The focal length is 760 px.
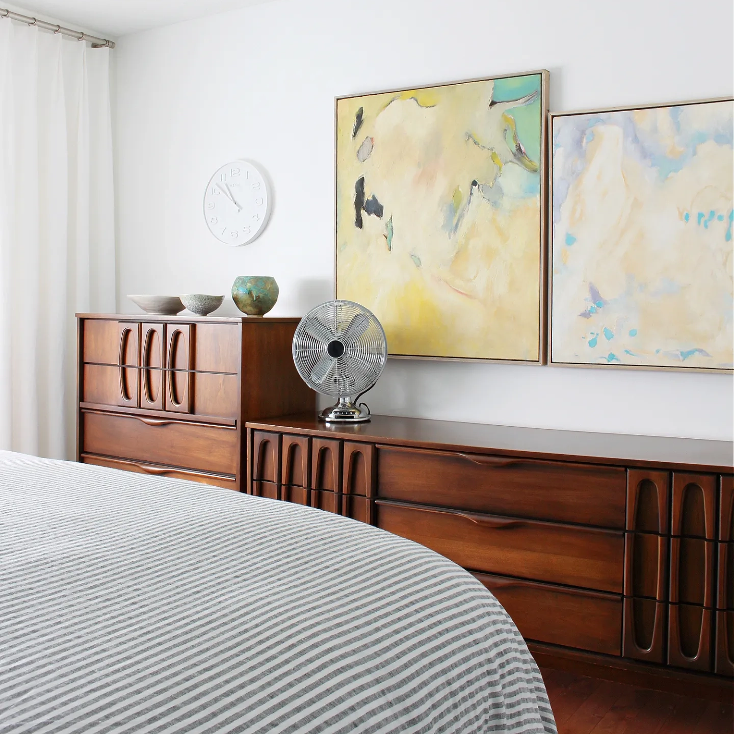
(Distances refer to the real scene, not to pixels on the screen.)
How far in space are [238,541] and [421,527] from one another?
142 cm

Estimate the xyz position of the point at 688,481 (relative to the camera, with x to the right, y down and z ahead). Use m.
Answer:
(0.88, 0.31, 2.09)

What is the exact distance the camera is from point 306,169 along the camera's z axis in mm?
3311

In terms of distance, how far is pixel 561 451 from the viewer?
229cm

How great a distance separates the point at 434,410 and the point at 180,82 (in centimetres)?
207

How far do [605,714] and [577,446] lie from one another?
777 millimetres

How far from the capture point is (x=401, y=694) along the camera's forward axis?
0.88 metres

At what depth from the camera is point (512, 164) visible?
277cm

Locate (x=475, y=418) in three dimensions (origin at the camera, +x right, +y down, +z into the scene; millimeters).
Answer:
(423, 201, 2953)

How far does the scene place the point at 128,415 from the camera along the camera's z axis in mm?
3336

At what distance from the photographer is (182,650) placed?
0.83 metres

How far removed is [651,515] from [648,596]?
24 cm

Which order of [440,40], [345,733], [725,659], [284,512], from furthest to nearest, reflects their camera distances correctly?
[440,40], [725,659], [284,512], [345,733]

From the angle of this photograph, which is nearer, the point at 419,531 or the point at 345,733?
the point at 345,733

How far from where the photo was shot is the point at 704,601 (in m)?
2.09

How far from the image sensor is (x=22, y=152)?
11.6 ft

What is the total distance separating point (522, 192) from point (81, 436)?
2.24 m

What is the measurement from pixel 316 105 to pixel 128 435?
1655mm

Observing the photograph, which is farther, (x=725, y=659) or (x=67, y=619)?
(x=725, y=659)

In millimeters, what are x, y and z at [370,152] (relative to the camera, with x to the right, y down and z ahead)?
(13, -868, 3076)

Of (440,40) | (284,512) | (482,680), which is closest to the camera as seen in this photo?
(482,680)

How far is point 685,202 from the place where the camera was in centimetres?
249

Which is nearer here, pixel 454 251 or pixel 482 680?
pixel 482 680
